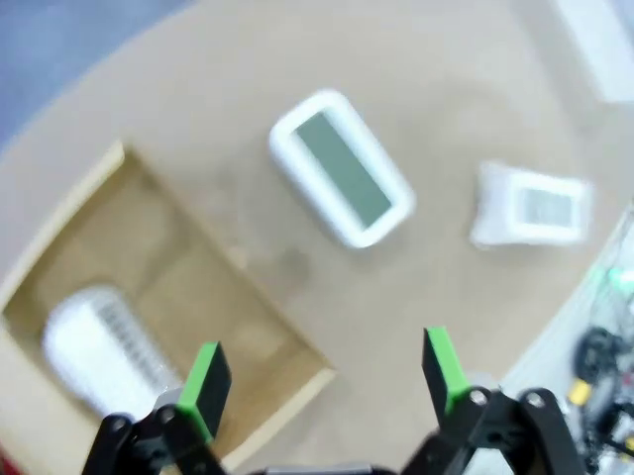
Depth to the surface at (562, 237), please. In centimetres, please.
approximately 37.2 centimeters

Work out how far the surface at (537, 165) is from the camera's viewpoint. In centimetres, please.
approximately 42.1 centimeters

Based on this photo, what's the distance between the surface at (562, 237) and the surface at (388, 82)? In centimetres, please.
approximately 27.7 centimeters

